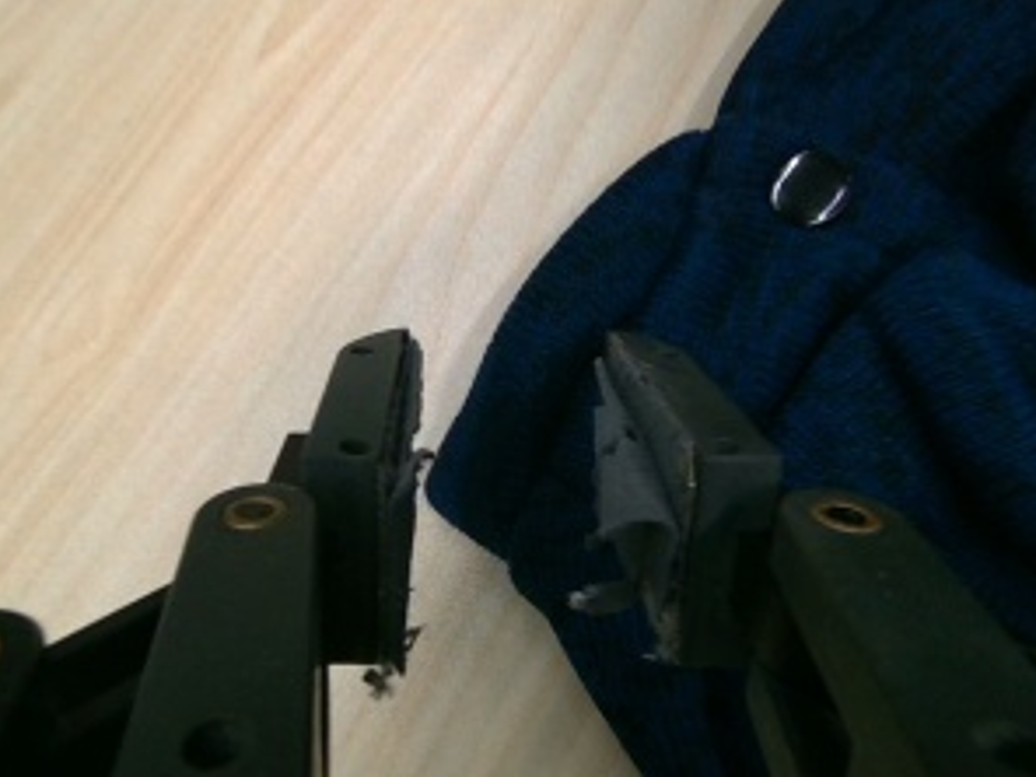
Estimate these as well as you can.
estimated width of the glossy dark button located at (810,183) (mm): 14
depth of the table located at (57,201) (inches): 7.2
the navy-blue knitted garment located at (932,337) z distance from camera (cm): 12.4
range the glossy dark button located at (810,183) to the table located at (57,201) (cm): 16.6
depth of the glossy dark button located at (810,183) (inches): 5.3
